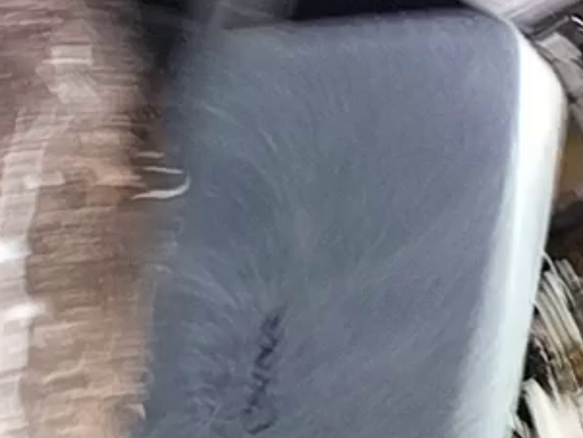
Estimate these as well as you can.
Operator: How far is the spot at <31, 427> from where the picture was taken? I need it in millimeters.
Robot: approx. 238mm
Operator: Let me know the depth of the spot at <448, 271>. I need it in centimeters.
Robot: approx. 9.0cm
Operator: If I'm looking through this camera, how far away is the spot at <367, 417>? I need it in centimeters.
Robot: approx. 8.9cm
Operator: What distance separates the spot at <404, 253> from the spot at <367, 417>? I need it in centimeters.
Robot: approx. 2.3cm
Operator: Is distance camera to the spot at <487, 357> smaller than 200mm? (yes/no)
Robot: yes
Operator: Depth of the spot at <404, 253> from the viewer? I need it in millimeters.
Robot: approx. 92mm
